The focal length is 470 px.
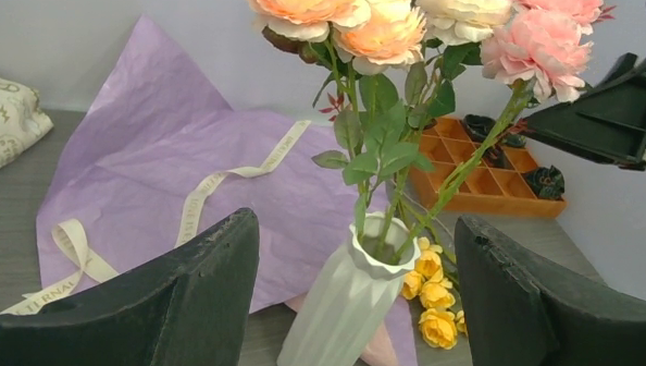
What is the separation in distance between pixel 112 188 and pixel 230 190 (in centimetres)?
16.5

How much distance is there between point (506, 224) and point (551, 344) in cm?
90.9

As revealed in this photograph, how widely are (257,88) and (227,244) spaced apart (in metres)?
0.79

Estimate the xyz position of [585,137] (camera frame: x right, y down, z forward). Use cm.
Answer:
(19.7, -3.4, 33.5)

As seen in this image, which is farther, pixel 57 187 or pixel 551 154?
pixel 551 154

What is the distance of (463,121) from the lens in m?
1.05

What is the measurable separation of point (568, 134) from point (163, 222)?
0.50 meters

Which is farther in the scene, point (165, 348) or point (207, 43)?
point (207, 43)

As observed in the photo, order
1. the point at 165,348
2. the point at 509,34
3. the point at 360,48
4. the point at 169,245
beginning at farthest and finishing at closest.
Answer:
the point at 169,245, the point at 509,34, the point at 360,48, the point at 165,348

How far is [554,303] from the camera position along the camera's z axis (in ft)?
0.23

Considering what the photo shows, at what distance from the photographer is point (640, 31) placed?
845 millimetres

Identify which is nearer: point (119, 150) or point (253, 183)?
point (119, 150)

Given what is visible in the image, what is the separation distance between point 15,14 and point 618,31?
1045mm

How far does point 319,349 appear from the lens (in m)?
0.49

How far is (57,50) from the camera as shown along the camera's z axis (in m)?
0.72

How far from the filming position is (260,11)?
272 millimetres

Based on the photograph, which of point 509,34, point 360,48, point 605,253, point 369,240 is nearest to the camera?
point 360,48

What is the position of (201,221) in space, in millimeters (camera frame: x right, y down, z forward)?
(-164, 52, 663)

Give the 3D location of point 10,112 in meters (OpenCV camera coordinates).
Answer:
(-0.418, -0.095, 0.658)

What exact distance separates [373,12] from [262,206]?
48.6 cm

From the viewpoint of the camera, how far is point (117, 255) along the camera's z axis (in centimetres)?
59.4

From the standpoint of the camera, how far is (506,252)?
0.331 ft

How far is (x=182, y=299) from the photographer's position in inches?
3.51
